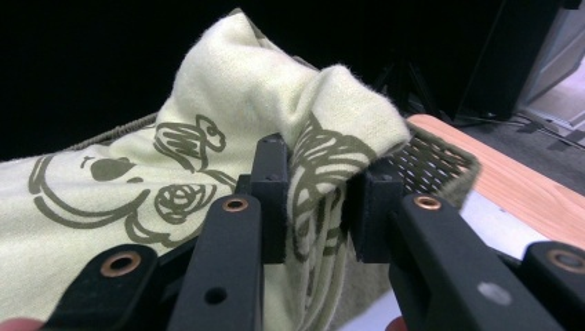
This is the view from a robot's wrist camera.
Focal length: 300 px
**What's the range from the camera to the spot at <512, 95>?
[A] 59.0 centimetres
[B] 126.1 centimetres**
B

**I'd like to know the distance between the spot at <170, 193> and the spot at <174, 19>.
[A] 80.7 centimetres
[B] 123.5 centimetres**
A

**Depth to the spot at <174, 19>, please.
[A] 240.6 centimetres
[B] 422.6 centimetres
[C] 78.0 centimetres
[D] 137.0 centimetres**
C

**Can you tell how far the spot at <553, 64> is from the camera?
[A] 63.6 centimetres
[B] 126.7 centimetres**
B

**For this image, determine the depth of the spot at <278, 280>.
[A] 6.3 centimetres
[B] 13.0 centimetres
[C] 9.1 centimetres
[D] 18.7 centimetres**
C

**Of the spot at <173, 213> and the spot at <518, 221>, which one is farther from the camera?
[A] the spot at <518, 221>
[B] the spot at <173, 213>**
A

